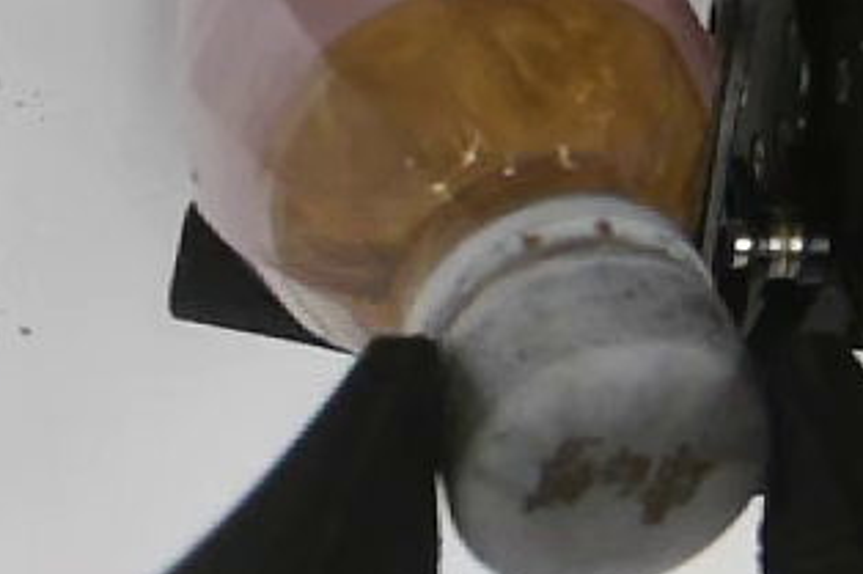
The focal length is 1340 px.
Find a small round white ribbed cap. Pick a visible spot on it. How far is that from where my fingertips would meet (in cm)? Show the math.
Where the fingertips would meet: at (609, 449), depth ~ 12.1 cm
Small round white ribbed cap: at (592, 418), depth ~ 10.7 cm
Forward = object depth - fingertip depth = 10.7 - 12.1 = -1.4 cm
Right of the fingertips ~ -0.1 cm
Down from the fingertips ~ -0.5 cm
Straight-line distance = sqrt(forward**2 + right**2 + down**2) = sqrt((-1.4)**2 + (-0.1)**2 + (-0.5)**2) = 1.5 cm
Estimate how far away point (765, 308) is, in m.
0.173
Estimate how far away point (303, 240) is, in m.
0.144
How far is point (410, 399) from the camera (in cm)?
10.5
